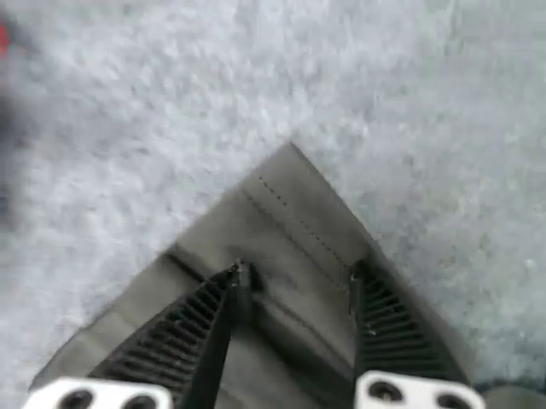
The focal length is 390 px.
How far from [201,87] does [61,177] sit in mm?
49

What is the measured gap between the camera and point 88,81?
10.6 centimetres

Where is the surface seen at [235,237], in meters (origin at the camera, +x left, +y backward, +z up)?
(0.009, -0.116, -0.011)

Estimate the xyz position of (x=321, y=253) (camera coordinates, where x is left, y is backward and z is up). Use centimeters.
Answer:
(-1.7, -11.7, -1.6)

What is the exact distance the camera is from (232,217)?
114mm

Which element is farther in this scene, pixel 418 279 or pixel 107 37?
pixel 418 279

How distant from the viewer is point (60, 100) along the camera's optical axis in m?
0.107

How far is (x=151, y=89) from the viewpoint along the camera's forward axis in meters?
0.107

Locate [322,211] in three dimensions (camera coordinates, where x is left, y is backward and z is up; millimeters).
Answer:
(-17, -113, -3)

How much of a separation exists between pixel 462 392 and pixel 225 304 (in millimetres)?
61

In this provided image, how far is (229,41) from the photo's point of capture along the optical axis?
4.06 inches

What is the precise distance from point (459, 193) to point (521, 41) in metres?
0.044

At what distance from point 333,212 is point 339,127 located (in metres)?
0.025

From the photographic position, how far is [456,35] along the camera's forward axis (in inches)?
4.07

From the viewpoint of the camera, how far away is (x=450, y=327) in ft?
0.426

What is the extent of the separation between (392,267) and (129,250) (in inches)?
3.25

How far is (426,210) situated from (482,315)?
0.140 feet

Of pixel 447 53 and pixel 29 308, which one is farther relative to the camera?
pixel 29 308

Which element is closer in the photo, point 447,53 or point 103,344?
point 447,53

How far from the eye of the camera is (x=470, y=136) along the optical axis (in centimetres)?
11.1

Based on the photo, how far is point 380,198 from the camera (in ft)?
0.382
